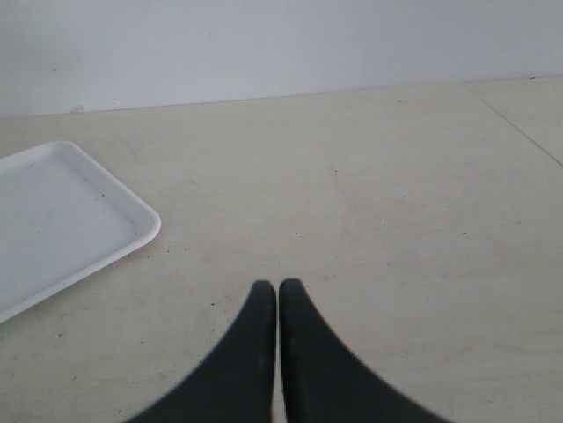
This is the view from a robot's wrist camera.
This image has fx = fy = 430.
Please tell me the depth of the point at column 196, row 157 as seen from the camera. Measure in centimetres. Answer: approximately 54.5 cm
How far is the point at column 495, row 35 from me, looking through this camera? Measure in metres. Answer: approximately 0.675 m
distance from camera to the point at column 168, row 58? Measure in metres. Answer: approximately 0.635 m
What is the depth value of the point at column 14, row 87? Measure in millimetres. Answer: approximately 635 mm
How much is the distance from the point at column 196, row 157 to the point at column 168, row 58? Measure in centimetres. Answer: approximately 18.5 cm
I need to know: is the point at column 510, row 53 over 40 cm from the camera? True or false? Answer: true
